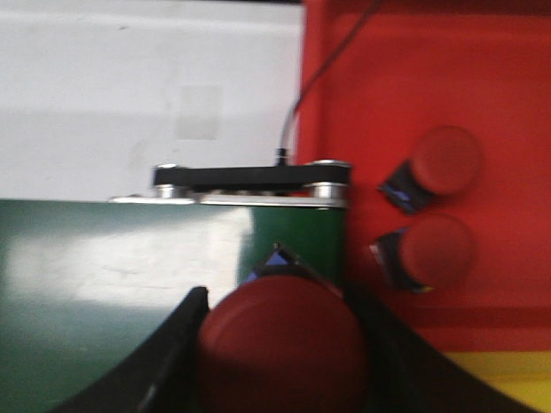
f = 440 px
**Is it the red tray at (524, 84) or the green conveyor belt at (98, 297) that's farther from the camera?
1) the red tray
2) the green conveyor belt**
1

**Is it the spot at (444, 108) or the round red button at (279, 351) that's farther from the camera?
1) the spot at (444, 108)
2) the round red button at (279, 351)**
1

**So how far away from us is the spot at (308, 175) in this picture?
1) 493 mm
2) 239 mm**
2

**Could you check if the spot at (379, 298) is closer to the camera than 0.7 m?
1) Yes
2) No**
1

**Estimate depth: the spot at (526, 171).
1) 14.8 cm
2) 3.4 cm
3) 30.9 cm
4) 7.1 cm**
3

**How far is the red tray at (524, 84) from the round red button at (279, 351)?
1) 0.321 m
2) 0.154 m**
1

